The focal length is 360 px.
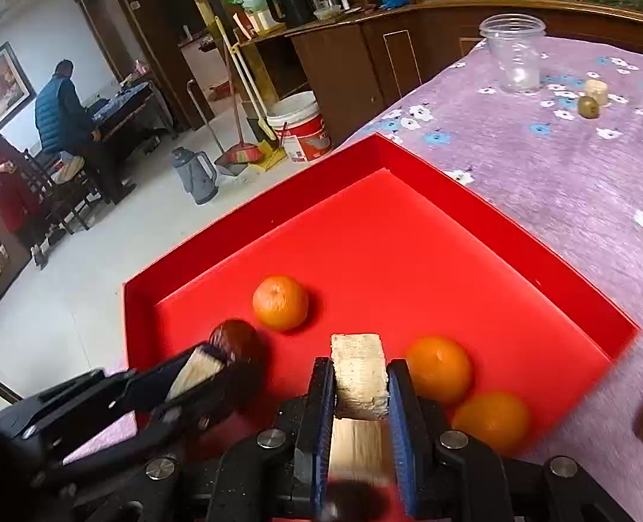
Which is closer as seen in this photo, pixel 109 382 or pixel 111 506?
pixel 111 506

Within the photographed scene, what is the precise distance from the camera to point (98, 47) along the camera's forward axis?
3356 millimetres

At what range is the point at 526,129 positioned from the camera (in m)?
0.285

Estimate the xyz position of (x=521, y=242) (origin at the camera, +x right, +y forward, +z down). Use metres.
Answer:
(0.105, 0.171, -0.010)

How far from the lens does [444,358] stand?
5.73 inches

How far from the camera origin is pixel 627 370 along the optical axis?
0.413ft

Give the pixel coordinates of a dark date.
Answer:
(237,340)

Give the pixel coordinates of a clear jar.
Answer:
[515,54]

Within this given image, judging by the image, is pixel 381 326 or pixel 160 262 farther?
pixel 160 262

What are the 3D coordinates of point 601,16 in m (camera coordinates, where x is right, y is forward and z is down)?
(0.812, 0.649, -0.758)

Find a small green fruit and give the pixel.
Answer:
(588, 105)

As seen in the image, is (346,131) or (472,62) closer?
(472,62)

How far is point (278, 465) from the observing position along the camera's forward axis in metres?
0.071

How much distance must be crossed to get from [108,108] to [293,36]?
8.519ft

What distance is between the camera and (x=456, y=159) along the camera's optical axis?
0.288 meters

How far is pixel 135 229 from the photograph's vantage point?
2315mm

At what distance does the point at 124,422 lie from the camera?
20.8cm

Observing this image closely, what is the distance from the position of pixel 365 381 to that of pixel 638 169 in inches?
11.19

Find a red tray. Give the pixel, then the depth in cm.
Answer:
(538, 245), 15.9 cm

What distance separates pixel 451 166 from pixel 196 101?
11.211 ft

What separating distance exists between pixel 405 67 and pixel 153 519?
1.536 m
